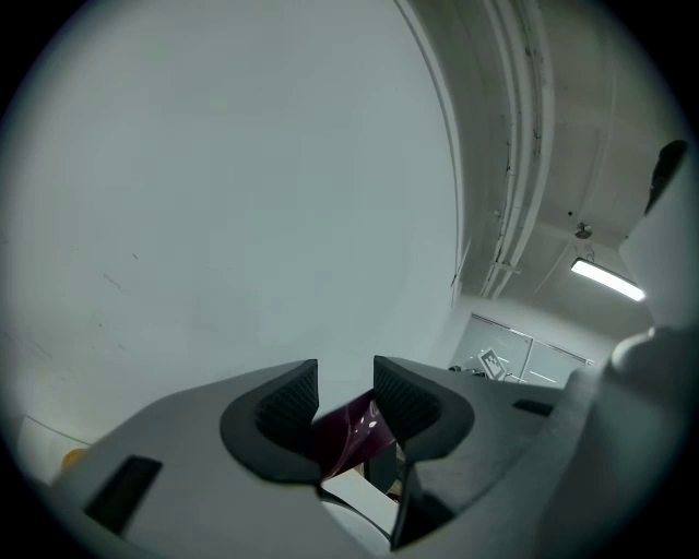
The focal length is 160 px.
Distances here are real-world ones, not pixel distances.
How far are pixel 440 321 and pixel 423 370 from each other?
184.9cm

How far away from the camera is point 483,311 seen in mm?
2239

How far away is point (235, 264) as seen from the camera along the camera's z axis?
192 millimetres

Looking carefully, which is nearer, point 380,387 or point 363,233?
point 380,387

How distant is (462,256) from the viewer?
147.5 centimetres

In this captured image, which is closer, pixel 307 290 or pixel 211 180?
pixel 211 180

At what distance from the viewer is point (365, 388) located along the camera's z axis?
0.653 m

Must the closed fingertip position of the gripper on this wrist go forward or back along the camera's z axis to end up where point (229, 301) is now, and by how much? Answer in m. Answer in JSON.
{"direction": "forward", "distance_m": 0.089}

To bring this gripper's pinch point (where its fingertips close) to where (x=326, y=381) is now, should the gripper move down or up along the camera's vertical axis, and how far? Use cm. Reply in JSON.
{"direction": "down", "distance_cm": 23.6}

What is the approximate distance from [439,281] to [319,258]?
98.1 cm

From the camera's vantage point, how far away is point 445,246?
0.895 m

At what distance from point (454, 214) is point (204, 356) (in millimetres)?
1264

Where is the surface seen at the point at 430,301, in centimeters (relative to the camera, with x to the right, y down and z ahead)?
(53.5, 14.5, 99.1)

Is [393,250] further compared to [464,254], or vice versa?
[464,254]

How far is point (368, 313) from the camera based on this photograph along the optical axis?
472 mm

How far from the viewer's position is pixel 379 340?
0.588 m

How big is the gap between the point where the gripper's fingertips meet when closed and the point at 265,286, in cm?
18.5

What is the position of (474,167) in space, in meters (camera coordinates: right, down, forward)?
(1.276, -1.131, 1.224)

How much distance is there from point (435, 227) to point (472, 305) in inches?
96.78

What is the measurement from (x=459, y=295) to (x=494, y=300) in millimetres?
627

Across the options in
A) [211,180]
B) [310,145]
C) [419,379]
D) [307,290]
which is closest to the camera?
[419,379]

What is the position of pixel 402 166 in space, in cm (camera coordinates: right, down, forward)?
(14.8, -30.7, 38.3)

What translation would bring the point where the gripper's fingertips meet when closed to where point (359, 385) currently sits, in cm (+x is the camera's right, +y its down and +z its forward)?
(4.1, 38.2, 49.3)

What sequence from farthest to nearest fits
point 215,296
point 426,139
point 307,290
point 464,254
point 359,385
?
point 464,254 → point 359,385 → point 426,139 → point 307,290 → point 215,296

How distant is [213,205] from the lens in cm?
15.2

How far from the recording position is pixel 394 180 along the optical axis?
1.237 feet

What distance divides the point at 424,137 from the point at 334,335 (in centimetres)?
68.5
